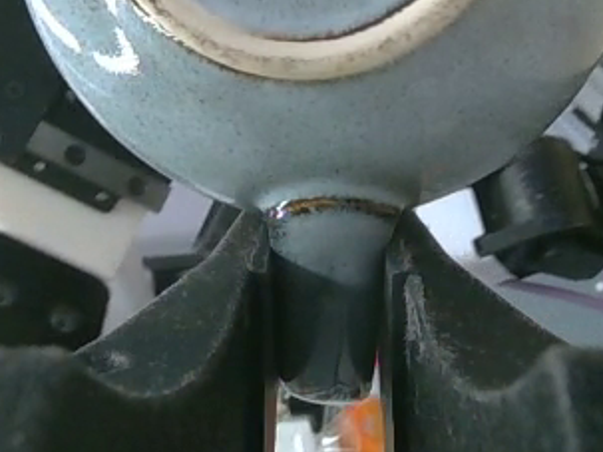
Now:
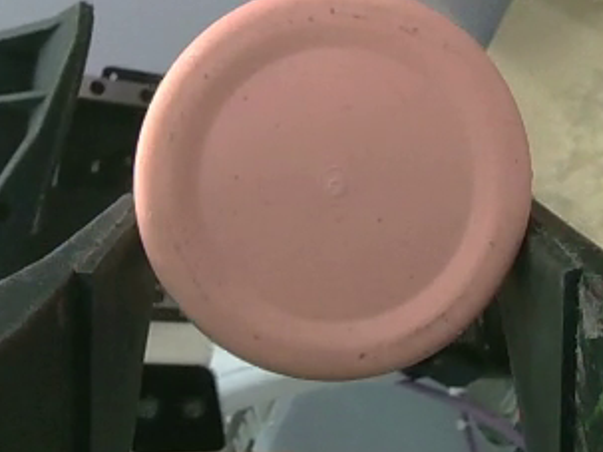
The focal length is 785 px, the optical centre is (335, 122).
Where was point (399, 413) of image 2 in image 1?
[552, 321]
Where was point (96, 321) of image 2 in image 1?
on the gripper
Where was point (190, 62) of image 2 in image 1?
moved
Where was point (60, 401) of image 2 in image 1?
on the gripper
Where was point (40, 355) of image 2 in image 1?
on the gripper
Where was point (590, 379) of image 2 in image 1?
on the gripper
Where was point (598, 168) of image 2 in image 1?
out of view
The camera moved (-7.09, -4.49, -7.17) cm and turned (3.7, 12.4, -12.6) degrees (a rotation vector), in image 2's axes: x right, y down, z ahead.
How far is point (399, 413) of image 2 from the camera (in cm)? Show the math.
Same point in image 1: (552, 321)
Lens distortion: small
With the camera's turn undone = (552, 321) rotated by (-3.7, -12.4, 12.6) degrees = (328, 393)
Parallax in x = 328 - 399 = -71 px
Pixels from centre = 328 - 335 = -7 px
Depth = (focal length × move right - pixels from centre × move ahead) / parallax = (785 × (-7.09) - (-7) × (-7.17)) / (-71) = (-5565.65 - 50.19) / (-71) = -5615.84 / (-71) = 79.1 cm
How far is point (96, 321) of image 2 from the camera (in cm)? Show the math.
Same point in image 1: it moves with the camera, so can't triangulate
Estimated depth ≈ 10.3 cm
